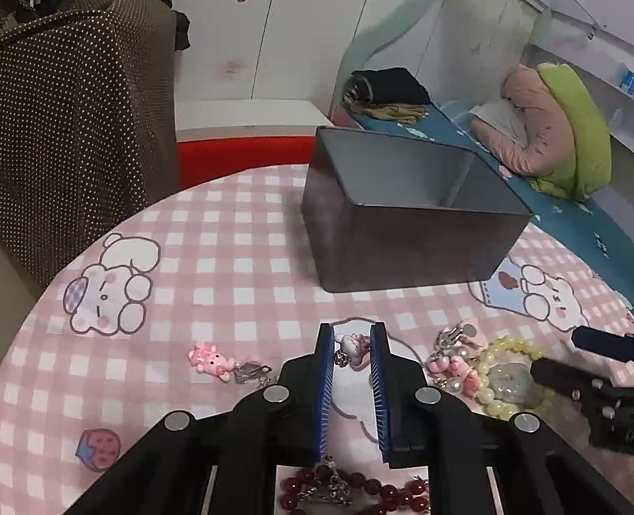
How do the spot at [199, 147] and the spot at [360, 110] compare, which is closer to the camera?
The spot at [199, 147].

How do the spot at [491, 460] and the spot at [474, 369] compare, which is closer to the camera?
The spot at [491, 460].

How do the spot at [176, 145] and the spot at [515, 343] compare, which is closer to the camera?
The spot at [515, 343].

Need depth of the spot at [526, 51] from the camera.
143.1 centimetres.

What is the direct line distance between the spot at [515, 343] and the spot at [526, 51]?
219.3 centimetres.

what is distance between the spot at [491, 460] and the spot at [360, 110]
139.0 centimetres.

